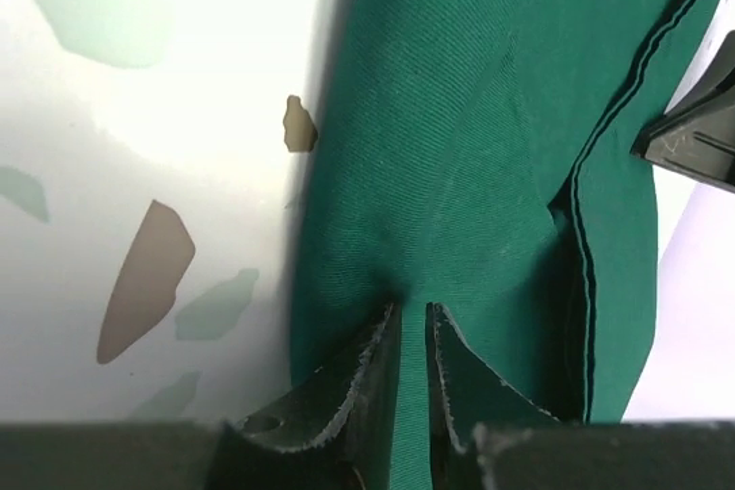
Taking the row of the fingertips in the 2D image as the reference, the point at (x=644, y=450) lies below it.
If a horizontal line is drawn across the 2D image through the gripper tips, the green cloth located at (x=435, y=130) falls above it.
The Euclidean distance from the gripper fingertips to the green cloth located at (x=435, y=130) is 5 cm.
